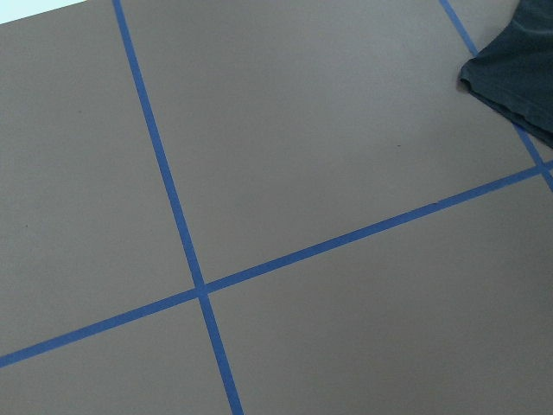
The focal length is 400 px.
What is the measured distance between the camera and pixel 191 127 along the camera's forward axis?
46.0 cm

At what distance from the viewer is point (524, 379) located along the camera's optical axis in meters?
0.39

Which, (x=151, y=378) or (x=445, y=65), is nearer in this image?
(x=151, y=378)

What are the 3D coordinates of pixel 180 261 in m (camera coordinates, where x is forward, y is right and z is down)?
(0.415, -0.100, 0.053)

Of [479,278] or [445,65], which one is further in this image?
[445,65]

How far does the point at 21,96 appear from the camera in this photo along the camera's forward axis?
46.8 centimetres

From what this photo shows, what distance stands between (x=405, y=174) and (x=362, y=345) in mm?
190

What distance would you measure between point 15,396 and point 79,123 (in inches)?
11.34

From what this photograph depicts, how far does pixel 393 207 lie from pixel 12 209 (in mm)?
409

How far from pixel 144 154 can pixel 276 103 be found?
0.16m

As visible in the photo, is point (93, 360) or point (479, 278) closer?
point (93, 360)

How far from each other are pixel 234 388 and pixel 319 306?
112 millimetres

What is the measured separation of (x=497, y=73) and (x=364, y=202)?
0.783ft

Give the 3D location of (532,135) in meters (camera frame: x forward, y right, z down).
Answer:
(0.465, 0.297, -0.087)

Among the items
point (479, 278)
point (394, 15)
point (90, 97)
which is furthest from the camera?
point (394, 15)

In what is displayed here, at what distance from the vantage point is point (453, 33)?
19.92 inches

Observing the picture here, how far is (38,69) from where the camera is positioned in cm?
48.0

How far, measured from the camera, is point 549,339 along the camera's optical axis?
15.64 inches

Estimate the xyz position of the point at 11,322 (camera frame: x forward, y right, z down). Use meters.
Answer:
(0.395, -0.262, 0.111)

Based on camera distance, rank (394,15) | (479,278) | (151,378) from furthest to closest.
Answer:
(394,15)
(479,278)
(151,378)

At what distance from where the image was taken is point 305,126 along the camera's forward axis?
46.2 cm

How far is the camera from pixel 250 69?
0.48 m

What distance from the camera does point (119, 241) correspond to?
420 millimetres
